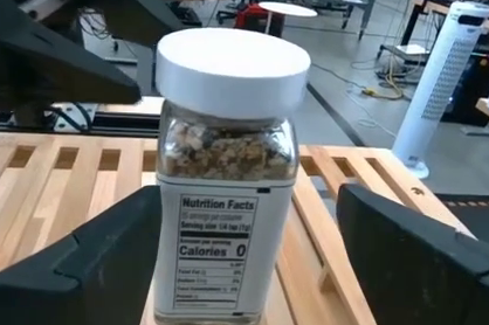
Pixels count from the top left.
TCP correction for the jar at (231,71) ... left 0.01 meters / up 0.04 meters
